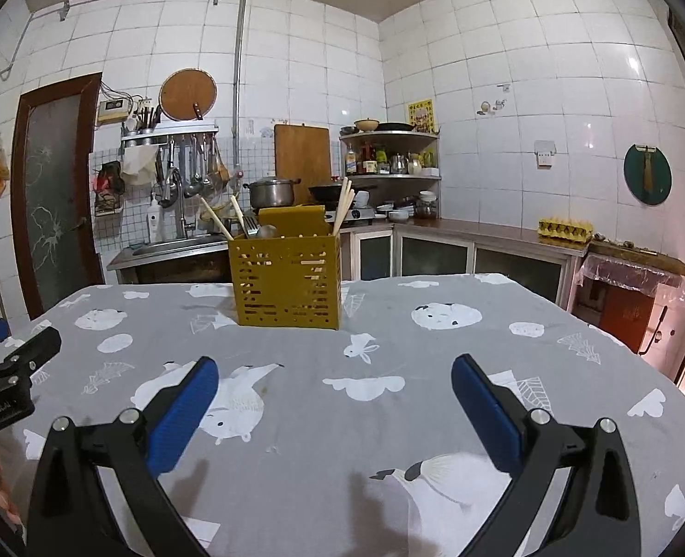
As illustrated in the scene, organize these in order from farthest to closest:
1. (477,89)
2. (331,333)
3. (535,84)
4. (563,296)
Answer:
1. (477,89)
2. (535,84)
3. (563,296)
4. (331,333)

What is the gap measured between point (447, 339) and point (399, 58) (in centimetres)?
255.6

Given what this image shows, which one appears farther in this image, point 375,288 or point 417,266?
point 417,266

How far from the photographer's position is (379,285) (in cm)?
54.1

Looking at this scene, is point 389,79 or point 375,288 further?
point 389,79

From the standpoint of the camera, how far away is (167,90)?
3.881ft

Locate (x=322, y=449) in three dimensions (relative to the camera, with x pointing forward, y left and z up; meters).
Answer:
(0.191, 0.014, -0.131)

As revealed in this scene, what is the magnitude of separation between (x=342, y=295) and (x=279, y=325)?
0.454 feet

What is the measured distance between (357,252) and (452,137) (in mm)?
1157

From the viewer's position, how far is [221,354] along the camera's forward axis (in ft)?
1.052

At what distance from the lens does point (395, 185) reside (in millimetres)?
2188

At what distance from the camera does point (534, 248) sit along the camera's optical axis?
1019 millimetres

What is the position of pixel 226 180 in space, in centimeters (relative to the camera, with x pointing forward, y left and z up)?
(153.3, 68.9, 58.6)

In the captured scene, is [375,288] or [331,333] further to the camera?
[375,288]

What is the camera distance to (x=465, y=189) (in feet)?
5.974

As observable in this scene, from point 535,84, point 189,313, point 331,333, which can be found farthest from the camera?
point 535,84

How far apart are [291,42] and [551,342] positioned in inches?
91.78

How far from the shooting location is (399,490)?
0.491 ft

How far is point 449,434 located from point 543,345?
8.23 inches

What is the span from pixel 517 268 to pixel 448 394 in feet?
3.781

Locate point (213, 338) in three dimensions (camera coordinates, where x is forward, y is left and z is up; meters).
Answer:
(0.357, 0.175, -0.083)

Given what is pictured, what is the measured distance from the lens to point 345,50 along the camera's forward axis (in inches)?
71.92

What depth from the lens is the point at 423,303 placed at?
1.516ft
